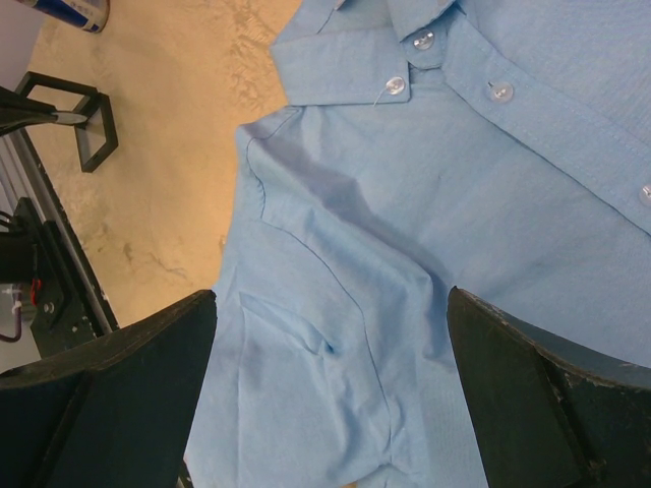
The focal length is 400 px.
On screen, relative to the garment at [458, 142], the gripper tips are lower.
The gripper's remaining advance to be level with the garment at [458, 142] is 11.0 centimeters.
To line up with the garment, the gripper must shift right.
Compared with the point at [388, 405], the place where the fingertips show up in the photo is higher.
